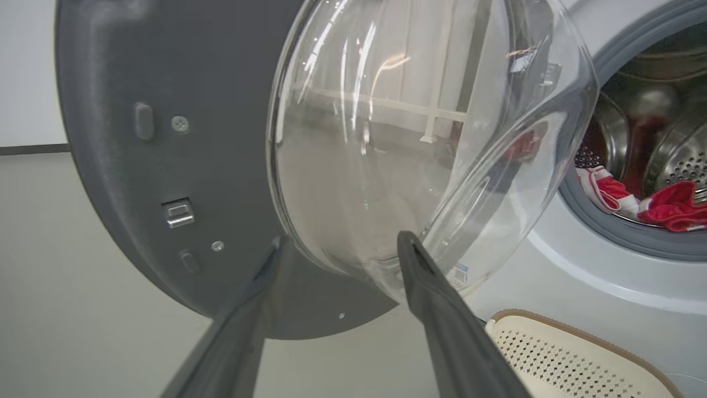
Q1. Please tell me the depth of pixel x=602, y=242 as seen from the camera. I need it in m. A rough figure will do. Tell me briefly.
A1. Pixel x=602, y=242 sits 0.39 m from the camera.

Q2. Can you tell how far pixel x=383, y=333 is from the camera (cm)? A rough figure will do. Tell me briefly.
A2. The distance between the lens and pixel x=383, y=333 is 55 cm.

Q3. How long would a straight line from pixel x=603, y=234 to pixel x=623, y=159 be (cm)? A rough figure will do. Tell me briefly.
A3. The straight-line distance between pixel x=603, y=234 and pixel x=623, y=159 is 12 cm.

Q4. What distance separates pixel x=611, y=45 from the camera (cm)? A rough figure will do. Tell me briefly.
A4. Relative to the camera, pixel x=611, y=45 sits at a depth of 30 cm.

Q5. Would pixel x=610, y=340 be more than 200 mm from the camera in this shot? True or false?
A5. true

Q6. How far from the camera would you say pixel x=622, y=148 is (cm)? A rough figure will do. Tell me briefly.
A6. From where the picture was taken, pixel x=622, y=148 is about 39 cm away.

